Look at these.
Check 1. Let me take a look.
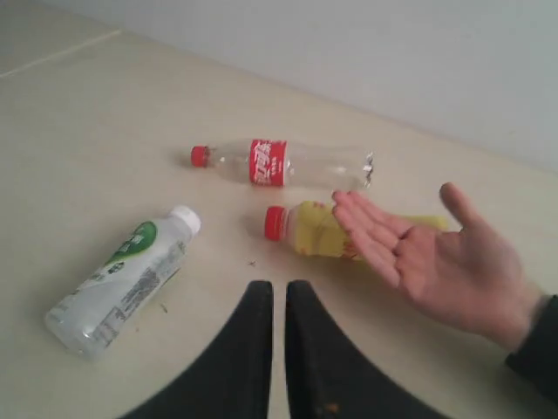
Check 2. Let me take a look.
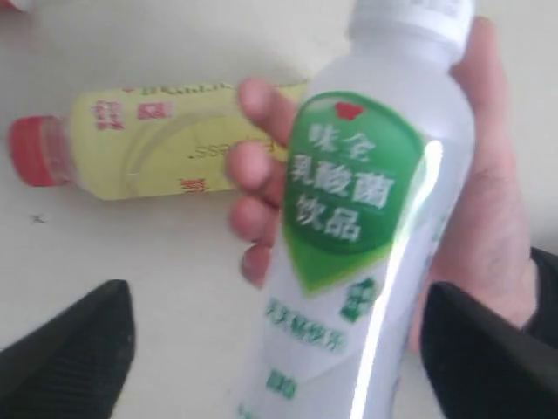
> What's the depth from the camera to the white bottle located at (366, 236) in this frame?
4.2 in
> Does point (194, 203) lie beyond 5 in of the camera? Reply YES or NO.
YES
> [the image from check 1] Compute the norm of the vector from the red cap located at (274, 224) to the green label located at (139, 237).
5.7 in
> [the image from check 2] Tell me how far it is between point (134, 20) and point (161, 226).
5.5 in
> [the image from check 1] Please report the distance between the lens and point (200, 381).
2.8 in
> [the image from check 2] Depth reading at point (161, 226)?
11.6 in
